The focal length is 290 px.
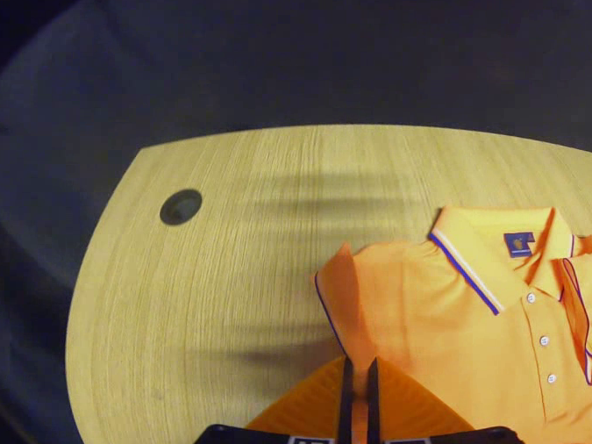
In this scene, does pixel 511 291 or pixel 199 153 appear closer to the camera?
pixel 511 291

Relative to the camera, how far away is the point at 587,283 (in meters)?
0.153

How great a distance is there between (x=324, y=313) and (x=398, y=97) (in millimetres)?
302

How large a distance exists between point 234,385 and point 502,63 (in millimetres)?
482

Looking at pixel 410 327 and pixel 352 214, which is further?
pixel 352 214

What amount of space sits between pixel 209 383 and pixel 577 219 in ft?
1.517

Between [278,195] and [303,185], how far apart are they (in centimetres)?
3.0

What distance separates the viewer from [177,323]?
0.237m

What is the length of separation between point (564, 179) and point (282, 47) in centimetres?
42.9

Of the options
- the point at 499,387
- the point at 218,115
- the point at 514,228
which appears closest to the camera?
the point at 499,387

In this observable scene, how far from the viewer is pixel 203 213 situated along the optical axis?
316 mm

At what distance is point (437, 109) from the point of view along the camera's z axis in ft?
1.034

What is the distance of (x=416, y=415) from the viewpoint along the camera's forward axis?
7.6cm

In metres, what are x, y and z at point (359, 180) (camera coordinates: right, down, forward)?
(0.070, -0.055, 0.311)

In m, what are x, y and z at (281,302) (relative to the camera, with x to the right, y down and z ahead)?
(-0.015, 0.078, 0.235)

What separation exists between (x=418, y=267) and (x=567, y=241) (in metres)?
0.187

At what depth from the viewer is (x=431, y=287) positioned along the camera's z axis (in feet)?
0.707

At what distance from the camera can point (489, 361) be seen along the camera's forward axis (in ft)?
0.524

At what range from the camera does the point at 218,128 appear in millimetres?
395

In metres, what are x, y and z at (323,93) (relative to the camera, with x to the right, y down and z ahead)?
(0.026, -0.187, 0.324)

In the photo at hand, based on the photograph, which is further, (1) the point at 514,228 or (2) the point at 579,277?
(1) the point at 514,228

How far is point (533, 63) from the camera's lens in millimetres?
200

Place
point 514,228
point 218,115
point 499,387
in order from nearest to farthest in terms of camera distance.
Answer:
point 499,387 < point 514,228 < point 218,115
